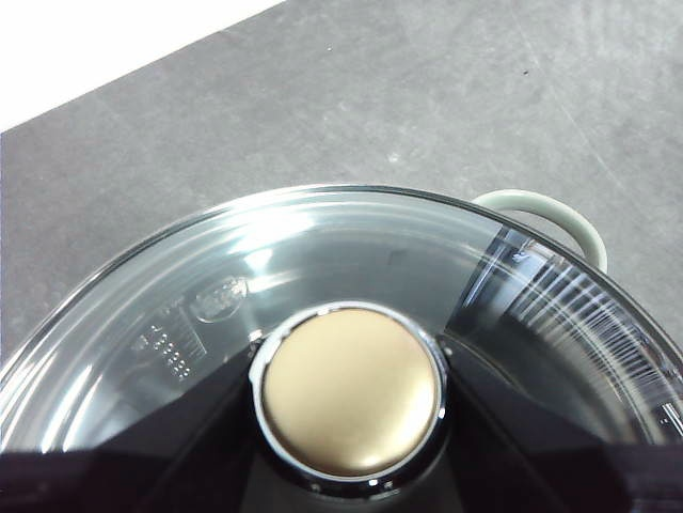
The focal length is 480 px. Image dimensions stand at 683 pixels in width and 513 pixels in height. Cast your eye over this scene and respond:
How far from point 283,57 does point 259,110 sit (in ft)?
0.284

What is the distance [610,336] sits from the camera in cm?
17.5

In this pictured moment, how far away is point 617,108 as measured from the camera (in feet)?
1.503

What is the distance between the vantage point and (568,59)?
50.3 centimetres

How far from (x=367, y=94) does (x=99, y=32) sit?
0.851 feet

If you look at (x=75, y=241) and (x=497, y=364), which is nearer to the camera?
(x=497, y=364)

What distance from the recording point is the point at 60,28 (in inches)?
17.10

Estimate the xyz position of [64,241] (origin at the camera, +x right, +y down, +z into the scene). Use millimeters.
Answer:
(-220, -12, 376)

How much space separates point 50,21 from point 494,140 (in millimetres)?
406

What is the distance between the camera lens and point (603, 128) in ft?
1.453

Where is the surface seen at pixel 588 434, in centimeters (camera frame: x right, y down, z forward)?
(4.1, 3.0, 8.3)

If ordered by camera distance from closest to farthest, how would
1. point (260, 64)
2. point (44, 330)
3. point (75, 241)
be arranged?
point (44, 330)
point (75, 241)
point (260, 64)

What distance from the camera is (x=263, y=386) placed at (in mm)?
116

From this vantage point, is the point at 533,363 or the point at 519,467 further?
the point at 533,363

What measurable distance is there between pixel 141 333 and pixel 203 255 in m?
0.038

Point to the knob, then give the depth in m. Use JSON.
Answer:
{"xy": [352, 391], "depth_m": 0.112}

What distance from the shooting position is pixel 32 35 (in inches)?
16.63

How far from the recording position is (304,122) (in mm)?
453
